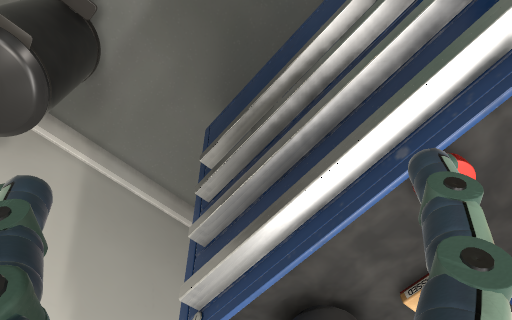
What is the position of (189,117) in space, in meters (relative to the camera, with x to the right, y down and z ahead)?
(-0.215, -0.137, 1.191)

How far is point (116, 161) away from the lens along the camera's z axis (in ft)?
4.04

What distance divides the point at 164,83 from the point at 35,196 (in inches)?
43.32

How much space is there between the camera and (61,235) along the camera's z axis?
0.90m

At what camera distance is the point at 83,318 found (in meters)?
0.80

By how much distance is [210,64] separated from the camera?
3.642ft

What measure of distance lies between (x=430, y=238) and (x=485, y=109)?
31.4 cm

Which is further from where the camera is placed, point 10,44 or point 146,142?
point 146,142

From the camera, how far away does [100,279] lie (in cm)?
89.2

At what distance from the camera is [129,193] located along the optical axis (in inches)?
46.73

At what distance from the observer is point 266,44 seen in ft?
3.58

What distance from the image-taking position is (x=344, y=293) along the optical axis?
0.45 metres

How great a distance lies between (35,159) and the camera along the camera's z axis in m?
1.01

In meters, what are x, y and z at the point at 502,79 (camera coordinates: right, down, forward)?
(0.220, -0.072, 0.330)

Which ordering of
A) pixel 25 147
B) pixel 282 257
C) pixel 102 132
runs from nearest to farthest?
1. pixel 282 257
2. pixel 25 147
3. pixel 102 132

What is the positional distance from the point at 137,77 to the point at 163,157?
0.28m

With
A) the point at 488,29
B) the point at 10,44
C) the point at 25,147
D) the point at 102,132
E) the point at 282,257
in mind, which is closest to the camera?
the point at 488,29

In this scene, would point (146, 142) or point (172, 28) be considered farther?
point (146, 142)

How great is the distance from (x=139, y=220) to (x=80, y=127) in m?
0.36

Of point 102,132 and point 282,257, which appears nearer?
point 282,257

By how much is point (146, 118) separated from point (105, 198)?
28.0 centimetres

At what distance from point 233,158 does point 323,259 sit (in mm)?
295

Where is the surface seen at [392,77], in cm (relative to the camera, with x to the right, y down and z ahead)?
(17.6, -10.6, 47.5)
